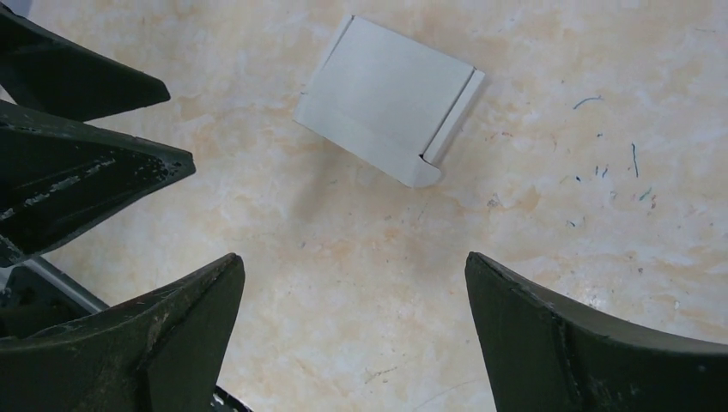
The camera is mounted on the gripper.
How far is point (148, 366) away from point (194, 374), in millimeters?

About 26mm

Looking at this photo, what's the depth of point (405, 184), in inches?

About 11.4in

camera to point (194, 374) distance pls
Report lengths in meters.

About 0.103m

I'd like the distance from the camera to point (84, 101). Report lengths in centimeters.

About 22.6cm

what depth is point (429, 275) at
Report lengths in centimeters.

About 30.6cm

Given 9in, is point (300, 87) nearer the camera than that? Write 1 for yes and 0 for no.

0

